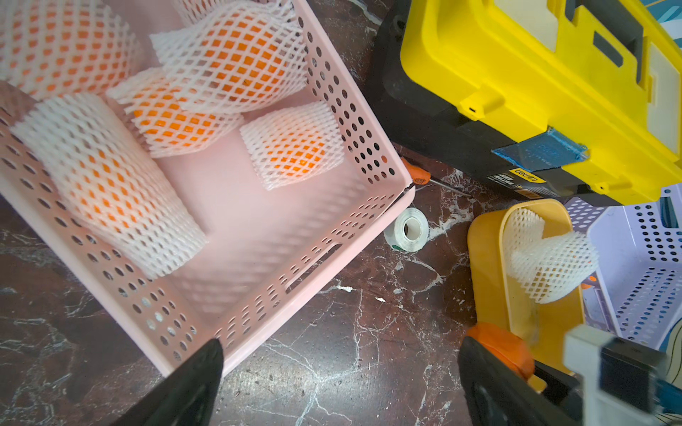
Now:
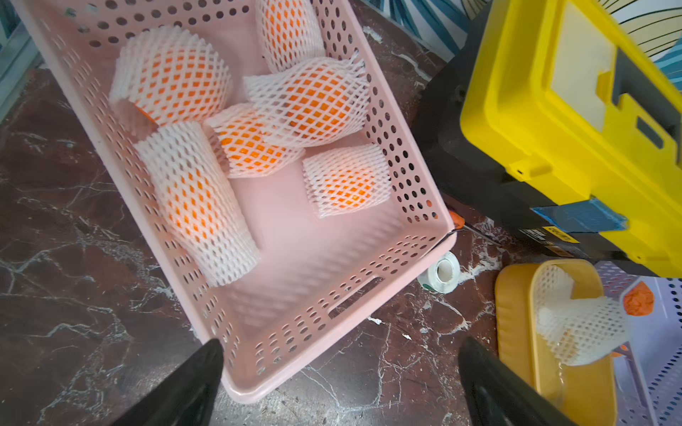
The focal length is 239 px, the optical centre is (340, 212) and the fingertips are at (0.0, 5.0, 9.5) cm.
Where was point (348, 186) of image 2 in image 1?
[293, 151]
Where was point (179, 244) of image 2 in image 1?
[98, 237]
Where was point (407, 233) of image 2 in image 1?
[370, 195]
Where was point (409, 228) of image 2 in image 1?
[371, 190]
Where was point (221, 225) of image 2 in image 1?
[145, 211]
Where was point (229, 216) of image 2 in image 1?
[155, 199]
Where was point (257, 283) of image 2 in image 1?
[209, 268]
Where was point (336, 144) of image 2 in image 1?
[277, 106]
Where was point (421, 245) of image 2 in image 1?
[380, 205]
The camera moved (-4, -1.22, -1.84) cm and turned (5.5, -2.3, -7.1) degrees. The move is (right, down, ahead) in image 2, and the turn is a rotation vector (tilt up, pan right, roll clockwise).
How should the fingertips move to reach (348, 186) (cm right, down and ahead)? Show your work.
Match in image 1: (293, 151)
Lens distortion: small
With the camera's turn undone = (293, 151) rotated by (-5.5, 2.3, 7.1) degrees = (310, 171)
Parallax in x = 310 - 348 = -38 px
Pixels from centre = 310 - 340 = -30 px
Depth = (focal length * move right - pixels from centre * move ahead) / parallax = (239 * (-4) - (-30) * (-1.84)) / (-38) = (-956 - 55.2) / (-38) = -1011.2 / (-38) = 26.6 cm
Right of the camera ≈ 1.0 cm
Down from the camera ≈ -2.7 cm
From the fingertips = (right, down, depth) - fingertips = (1.0, -2.7, 26.6) - (0.0, 5.0, 9.5) = (1.0, -7.7, 17.1) cm
Between the fingers? no
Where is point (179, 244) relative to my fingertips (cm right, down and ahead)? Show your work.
Match in image 1: (98, 237)
Lens distortion: small
With the camera's turn undone = (98, 237) rotated by (-5.5, 2.3, 7.1) degrees = (112, 230)
Parallax in x = 112 - 179 = -67 px
Pixels from centre = 112 - 340 = -228 px
Depth = (focal length * move right - pixels from centre * move ahead) / parallax = (239 * (-4) - (-228) * (-1.84)) / (-67) = (-956 - 419.52) / (-67) = -1375.52 / (-67) = 20.5 cm
Right of the camera ≈ -13.8 cm
Down from the camera ≈ 2.5 cm
From the fingertips = (right, down, depth) - fingertips = (-13.8, 2.5, 20.5) - (0.0, 5.0, 9.5) = (-13.8, -2.5, 11.0) cm
Between the fingers? no
